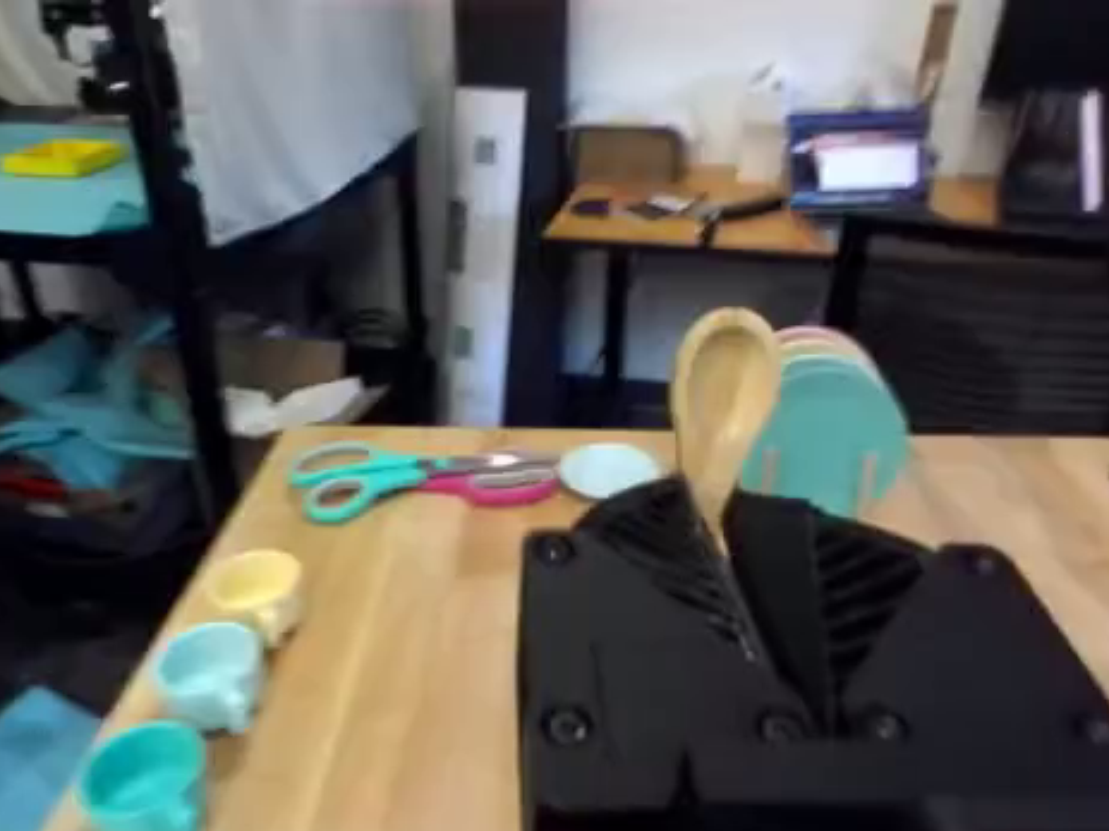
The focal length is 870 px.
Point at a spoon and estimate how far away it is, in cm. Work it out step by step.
Location: (726, 415)
Edge pixels: (668, 395), (758, 433)
Span in pixels = sqrt((758 - 668)**2 + (433 - 395)**2) = 98 px
True span ~ 2.2 cm
Distance = focal length * true span / span in pixels = 870 * 2.2 / 98 = 19.5 cm
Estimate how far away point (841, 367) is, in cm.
59.0
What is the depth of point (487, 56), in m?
1.996
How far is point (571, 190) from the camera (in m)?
2.150
